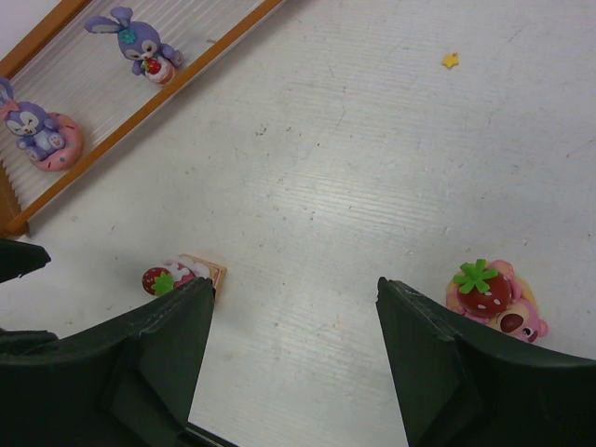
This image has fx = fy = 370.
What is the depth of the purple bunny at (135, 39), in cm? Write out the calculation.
Real size ≈ 3.5 cm
Opposite edges: (122, 54), (149, 25)
Apparent size = sqrt((149 - 122)^2 + (54 - 25)^2) = 40 px
Distance = focal length * real size / apparent size = 370 * 3.5 / 40 = 32.4 cm
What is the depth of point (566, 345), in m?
0.244
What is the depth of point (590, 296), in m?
0.244
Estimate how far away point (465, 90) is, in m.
0.284
